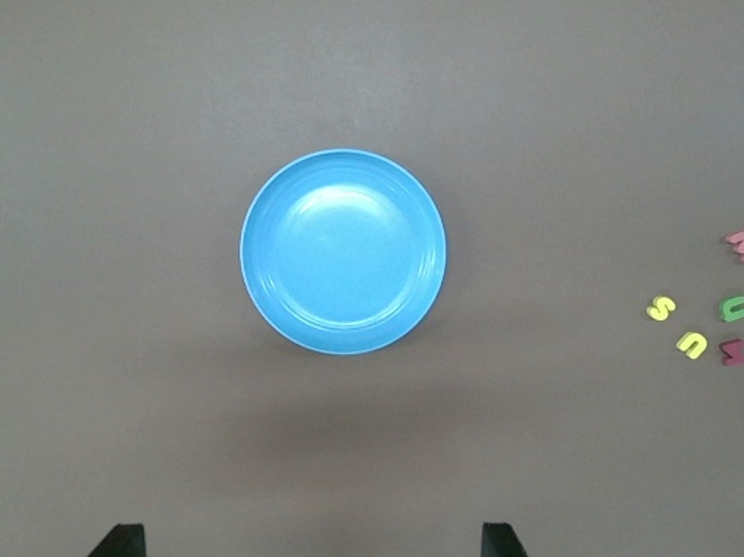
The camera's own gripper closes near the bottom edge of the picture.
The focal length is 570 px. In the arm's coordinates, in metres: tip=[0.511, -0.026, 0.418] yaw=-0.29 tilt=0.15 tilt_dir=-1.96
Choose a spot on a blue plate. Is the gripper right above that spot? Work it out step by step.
Blue plate: pixel (341, 247)
Going straight down, the gripper lands at: (347, 283)
Gap right in the picture ≈ -0.006 m
Gap up in the picture ≈ 0.036 m
Picture right, in the arm's axes = (cos(yaw), sin(yaw)) = (cos(-0.29), sin(-0.29)) = (0.958, -0.286)
Picture up, in the arm's axes = (-sin(yaw), cos(yaw)) = (0.286, 0.958)
Move = gap right · picture right + gap up · picture up = -0.006 · (0.958, -0.286) + 0.036 · (0.286, 0.958) = (0.005, 0.036) m
Goal = tip + move = (0.511, -0.026) + (0.005, 0.036) = (0.516, 0.010) m
Length of the move = √(0.005² + 0.036²) = 0.036 m
Lined up (within 0.02 m)? 0.036 ≥ 0.02, so no
